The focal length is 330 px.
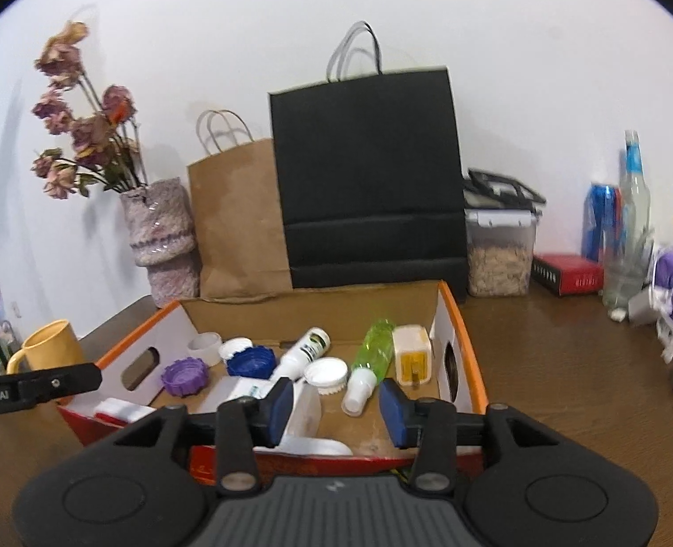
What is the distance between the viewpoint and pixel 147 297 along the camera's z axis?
676mm

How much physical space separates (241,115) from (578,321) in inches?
24.57

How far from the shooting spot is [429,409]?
8.9cm

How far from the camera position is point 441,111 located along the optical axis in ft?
1.210

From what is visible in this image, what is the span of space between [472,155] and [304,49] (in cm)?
33.4

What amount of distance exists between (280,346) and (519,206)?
361 millimetres

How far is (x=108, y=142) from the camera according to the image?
430mm

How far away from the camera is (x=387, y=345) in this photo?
1.033 ft

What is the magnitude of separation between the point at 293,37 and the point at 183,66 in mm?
239

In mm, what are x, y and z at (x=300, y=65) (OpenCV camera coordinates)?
(-61, -359, 484)

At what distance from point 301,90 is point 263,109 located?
0.144m

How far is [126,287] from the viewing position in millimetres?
747

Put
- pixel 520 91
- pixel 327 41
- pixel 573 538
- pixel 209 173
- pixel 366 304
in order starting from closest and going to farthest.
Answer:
pixel 573 538 → pixel 366 304 → pixel 520 91 → pixel 327 41 → pixel 209 173

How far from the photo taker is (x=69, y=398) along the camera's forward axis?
0.670ft

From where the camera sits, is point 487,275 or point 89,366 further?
point 487,275

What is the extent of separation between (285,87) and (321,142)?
0.588 feet

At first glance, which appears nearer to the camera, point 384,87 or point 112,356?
point 112,356

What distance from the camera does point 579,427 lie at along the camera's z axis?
190 millimetres

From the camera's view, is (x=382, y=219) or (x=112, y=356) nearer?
(x=112, y=356)

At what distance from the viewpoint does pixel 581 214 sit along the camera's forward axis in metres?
0.455

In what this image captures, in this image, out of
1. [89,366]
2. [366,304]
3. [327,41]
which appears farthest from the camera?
[327,41]

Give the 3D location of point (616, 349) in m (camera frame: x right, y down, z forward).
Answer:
(0.318, 0.075, 0.265)

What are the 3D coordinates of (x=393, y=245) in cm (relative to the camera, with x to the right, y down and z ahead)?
(7.7, -3.8, 44.1)
